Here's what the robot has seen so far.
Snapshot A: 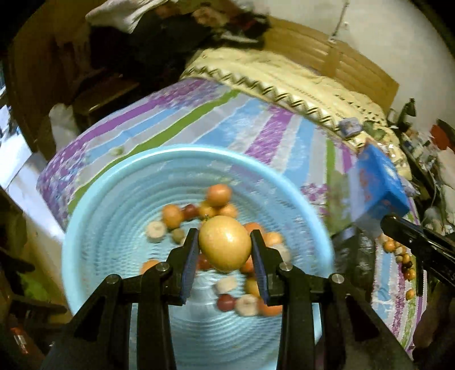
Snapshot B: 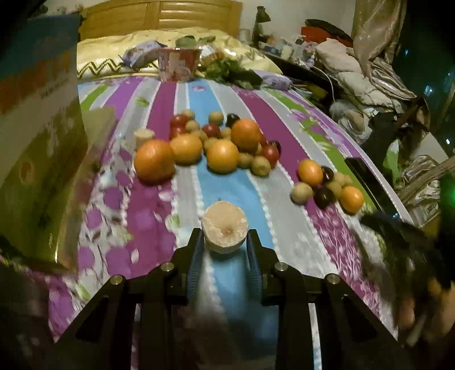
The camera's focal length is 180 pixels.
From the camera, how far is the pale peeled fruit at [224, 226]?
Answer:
10.9 centimeters.
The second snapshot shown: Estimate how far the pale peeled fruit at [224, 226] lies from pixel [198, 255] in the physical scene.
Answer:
2.5 centimeters.
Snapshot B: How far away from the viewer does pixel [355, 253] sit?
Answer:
15.8 centimeters.
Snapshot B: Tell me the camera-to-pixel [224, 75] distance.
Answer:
42.2 centimeters.
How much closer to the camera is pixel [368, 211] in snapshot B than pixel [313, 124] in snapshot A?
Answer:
44.8 centimeters.
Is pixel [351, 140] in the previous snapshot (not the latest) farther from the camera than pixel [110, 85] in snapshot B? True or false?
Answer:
True.
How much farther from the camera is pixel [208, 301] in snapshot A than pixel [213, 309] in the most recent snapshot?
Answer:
11.9 centimeters.
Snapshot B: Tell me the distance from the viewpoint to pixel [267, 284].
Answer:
6.8 centimeters.
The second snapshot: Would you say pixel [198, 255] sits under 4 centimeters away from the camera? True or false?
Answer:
False.
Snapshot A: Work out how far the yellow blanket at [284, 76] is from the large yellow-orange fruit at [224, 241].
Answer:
102.8 centimeters.
